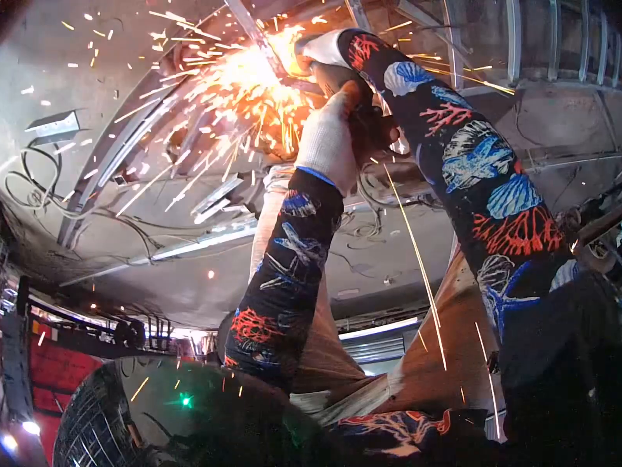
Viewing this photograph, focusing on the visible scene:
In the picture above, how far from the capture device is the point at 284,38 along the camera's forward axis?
36.4 cm

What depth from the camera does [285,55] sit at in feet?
1.256

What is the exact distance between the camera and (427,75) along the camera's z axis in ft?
0.598

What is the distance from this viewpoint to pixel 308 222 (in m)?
0.248
